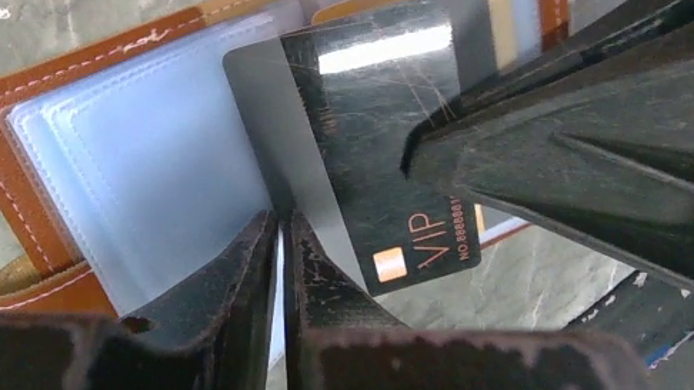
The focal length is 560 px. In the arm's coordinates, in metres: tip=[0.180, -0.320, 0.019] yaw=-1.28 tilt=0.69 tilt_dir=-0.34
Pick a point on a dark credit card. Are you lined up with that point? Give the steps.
Dark credit card: pixel (374, 153)
Going straight down, the gripper lands at: (287, 209)
Gap right in the image ≈ 0.018 m
Gap up in the image ≈ 0.019 m
Image right, in the arm's axes = (cos(yaw), sin(yaw)) = (cos(-1.28), sin(-1.28)) = (0.287, -0.958)
Image up, in the arm's axes = (-sin(yaw), cos(yaw)) = (0.958, 0.287)
Move = gap right · image right + gap up · image up = 0.018 · (0.287, -0.958) + 0.019 · (0.958, 0.287) = (0.023, -0.012) m
Target = tip + move = (0.180, -0.320) + (0.023, -0.012) = (0.203, -0.332) m
Distance to move = √(0.023² + (-0.012)²) = 0.026 m
Lined up (within 0.02 m)? 0.026 ≥ 0.02, so no
